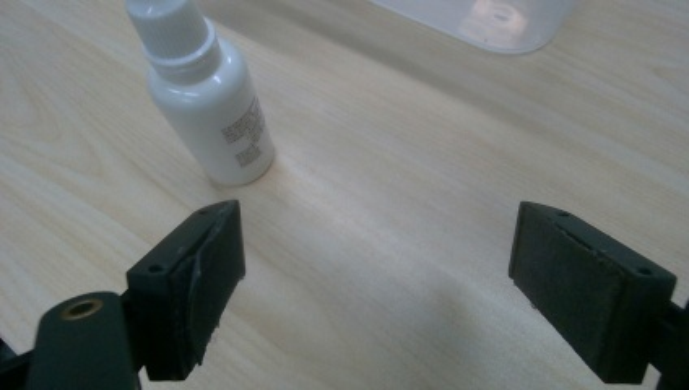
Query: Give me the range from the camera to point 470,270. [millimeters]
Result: Approx. 130 mm
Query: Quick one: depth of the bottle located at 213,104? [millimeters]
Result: Approx. 104 mm
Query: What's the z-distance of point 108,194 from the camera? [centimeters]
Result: Approx. 14.7 cm
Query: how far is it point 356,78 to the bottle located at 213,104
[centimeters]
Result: Approx. 8.5 cm
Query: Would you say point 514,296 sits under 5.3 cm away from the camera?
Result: No
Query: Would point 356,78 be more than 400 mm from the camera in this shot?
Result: No
